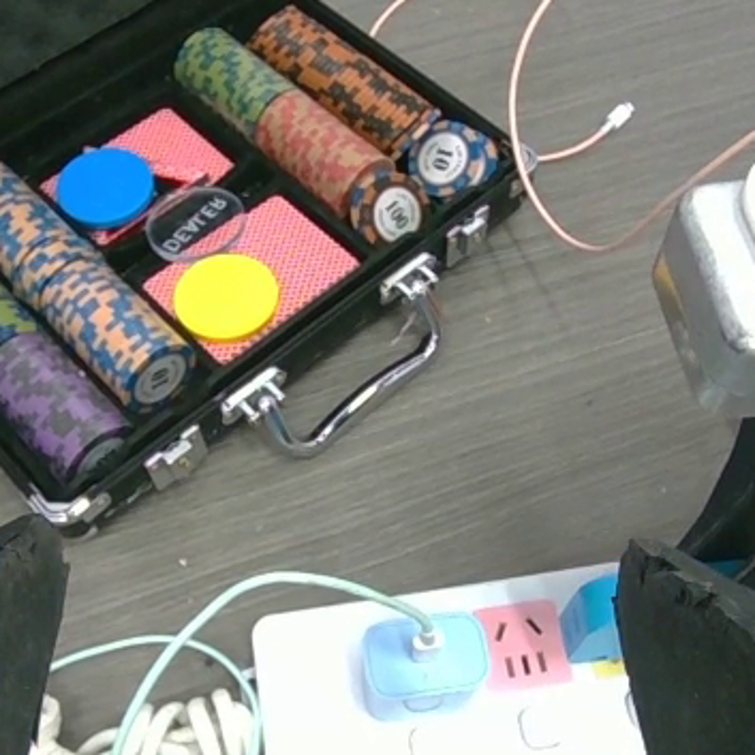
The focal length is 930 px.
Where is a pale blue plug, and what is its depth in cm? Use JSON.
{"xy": [418, 681], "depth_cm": 30.9}
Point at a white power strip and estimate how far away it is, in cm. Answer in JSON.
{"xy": [544, 728], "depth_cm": 34.2}
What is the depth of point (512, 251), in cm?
48.7
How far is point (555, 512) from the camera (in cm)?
41.7
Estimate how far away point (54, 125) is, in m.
0.479
